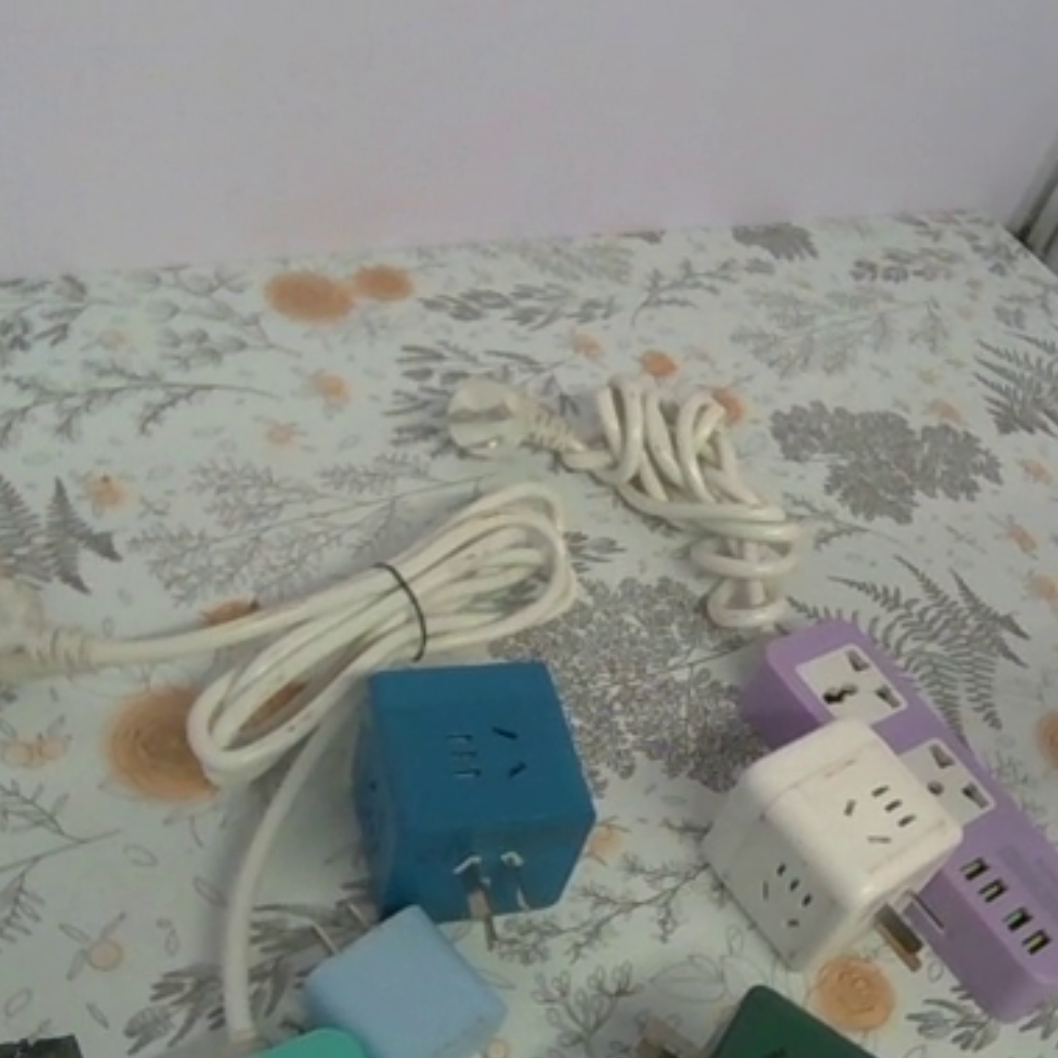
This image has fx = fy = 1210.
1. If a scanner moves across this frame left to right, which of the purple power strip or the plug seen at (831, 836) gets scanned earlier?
The plug
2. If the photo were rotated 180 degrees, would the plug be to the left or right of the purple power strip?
Right
